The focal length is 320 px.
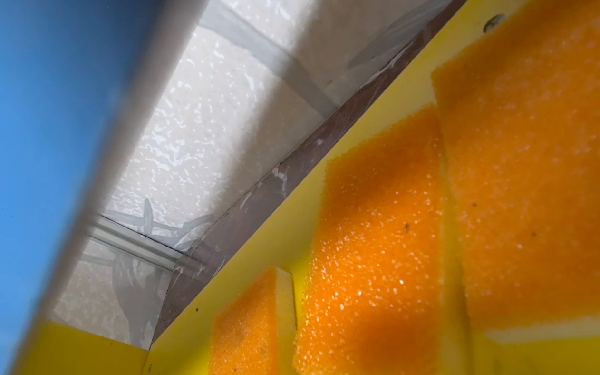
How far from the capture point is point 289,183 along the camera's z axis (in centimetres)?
31.0

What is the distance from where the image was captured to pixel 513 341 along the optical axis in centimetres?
9.4

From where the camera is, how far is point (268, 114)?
357 millimetres

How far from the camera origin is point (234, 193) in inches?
17.20

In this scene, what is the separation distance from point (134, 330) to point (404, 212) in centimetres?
49.3

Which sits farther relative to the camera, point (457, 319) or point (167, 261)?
point (167, 261)

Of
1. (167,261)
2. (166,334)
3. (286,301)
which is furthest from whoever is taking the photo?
(167,261)

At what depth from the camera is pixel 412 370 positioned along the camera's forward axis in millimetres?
101

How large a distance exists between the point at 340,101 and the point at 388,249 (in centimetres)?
23.0

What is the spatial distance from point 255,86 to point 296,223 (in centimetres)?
16.4

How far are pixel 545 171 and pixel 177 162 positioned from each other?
0.390 metres

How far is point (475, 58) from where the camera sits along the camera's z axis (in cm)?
13.9

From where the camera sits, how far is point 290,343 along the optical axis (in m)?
0.167

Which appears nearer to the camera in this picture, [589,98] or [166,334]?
[589,98]

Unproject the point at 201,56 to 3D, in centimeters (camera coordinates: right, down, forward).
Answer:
(-9.9, -11.9, 32.2)

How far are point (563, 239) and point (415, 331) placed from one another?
0.154 feet

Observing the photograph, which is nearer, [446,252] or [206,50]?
[446,252]

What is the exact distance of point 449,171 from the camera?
0.410ft

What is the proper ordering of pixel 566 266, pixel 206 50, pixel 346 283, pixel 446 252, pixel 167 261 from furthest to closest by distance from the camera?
pixel 167 261, pixel 206 50, pixel 346 283, pixel 446 252, pixel 566 266

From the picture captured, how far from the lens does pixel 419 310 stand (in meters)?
0.109

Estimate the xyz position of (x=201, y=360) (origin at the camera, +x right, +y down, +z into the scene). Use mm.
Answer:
(-85, 139, 256)

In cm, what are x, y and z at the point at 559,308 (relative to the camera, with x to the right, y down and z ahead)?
(6.3, 2.8, 8.2)

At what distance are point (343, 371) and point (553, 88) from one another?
11.2 centimetres
